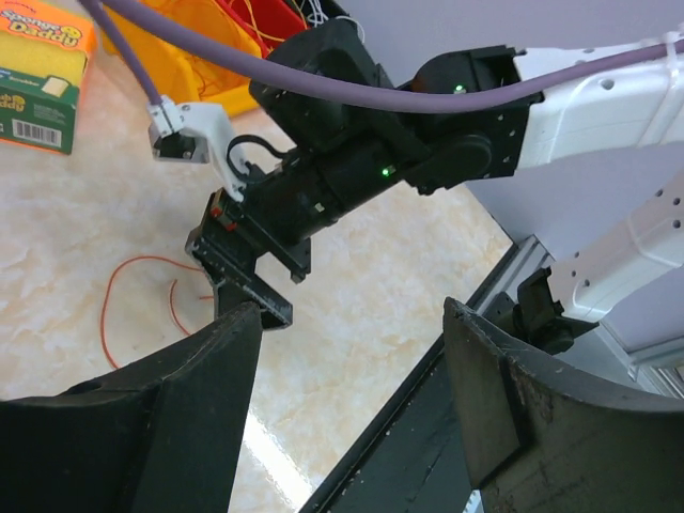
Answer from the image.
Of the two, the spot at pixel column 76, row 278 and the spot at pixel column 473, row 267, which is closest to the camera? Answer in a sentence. It's the spot at pixel column 76, row 278.
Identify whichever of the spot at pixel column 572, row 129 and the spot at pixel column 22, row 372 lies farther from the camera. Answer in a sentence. That's the spot at pixel column 22, row 372.
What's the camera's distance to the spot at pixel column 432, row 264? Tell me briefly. Approximately 24.1 inches.
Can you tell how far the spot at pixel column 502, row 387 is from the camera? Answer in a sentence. I'd say 3.5 inches.
